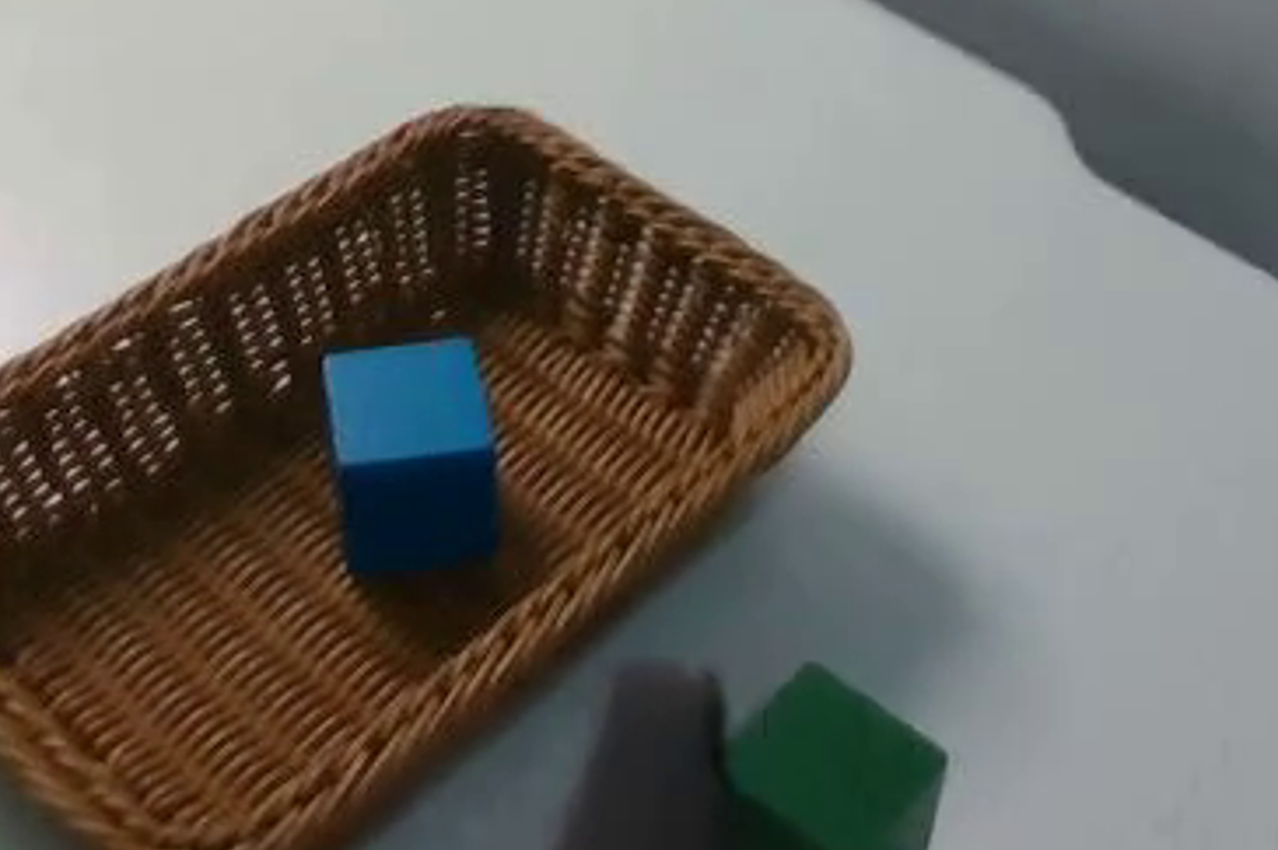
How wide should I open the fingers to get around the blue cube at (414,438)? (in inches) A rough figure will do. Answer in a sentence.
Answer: The real width of the blue cube at (414,438) is roughly 2 inches.
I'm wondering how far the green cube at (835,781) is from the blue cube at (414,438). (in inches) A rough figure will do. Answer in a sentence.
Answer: The 3D distance between the blue cube at (414,438) and the green cube at (835,781) comes to 7 inches.
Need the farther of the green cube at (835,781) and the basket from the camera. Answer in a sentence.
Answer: Ranking the green cube at (835,781) and the basket by depth, the farther comes out as the basket.
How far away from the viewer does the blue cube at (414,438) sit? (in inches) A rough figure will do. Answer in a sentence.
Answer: Relative to the camera, the blue cube at (414,438) sits at a depth of 26 inches.
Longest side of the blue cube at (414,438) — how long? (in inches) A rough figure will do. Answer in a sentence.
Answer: In the real world, the longest dimension of the blue cube at (414,438) is about 3 inches.
